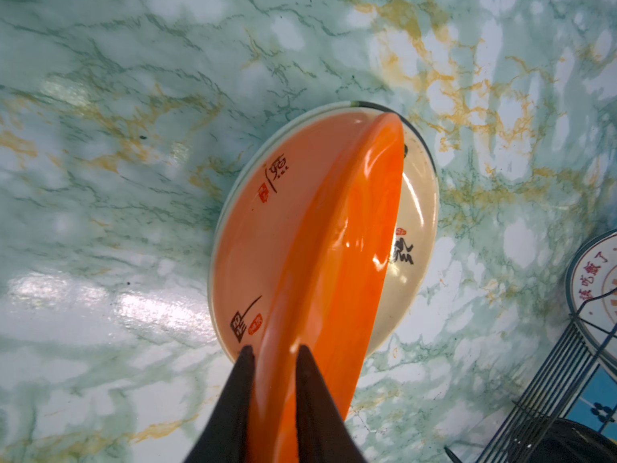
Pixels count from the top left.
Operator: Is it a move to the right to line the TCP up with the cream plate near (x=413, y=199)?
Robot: yes
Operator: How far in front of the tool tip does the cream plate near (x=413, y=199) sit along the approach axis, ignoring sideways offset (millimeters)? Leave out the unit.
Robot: 92
